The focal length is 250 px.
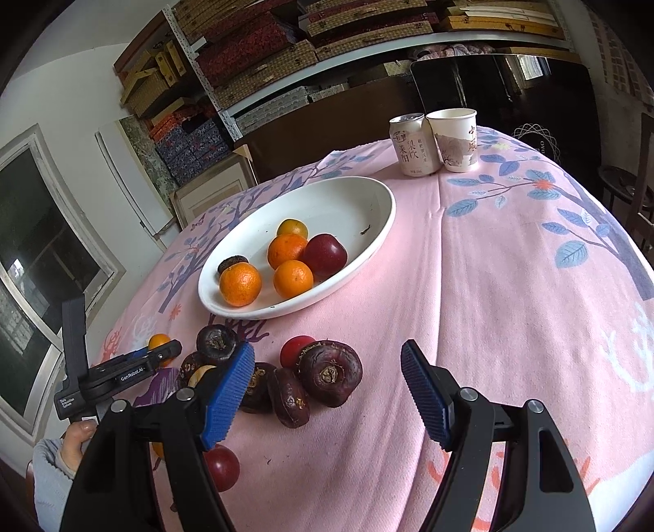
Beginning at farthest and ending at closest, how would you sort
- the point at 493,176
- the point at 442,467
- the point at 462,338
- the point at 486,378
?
1. the point at 493,176
2. the point at 462,338
3. the point at 486,378
4. the point at 442,467

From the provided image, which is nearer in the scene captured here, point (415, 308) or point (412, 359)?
point (412, 359)

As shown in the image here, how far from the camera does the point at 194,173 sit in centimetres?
133.2

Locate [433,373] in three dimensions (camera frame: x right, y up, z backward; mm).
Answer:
(40, -36, -85)

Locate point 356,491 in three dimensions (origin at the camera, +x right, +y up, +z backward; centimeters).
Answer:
(1.6, -12.0, -10.5)

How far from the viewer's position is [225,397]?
0.08 metres

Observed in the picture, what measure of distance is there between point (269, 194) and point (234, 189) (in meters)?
0.83

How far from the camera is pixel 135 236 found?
1.14 meters

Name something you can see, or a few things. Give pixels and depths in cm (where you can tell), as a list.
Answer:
- plate (339, 205): 34.2 cm
- orange (157, 341): 24.8 cm
- drink can (413, 145): 30.1 cm
- paper cup (455, 139): 26.2 cm
- small red fruit (296, 348)

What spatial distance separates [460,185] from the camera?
0.27 metres

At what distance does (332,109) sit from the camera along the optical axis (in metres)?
0.94

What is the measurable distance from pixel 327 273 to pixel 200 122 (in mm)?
1587

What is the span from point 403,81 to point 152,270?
1.14 m

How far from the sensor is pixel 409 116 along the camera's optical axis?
303 mm

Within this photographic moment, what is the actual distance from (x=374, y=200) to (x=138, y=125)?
1.76m

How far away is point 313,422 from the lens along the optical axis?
151 millimetres

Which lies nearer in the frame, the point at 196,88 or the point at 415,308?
the point at 415,308

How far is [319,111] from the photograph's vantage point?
3.115 feet
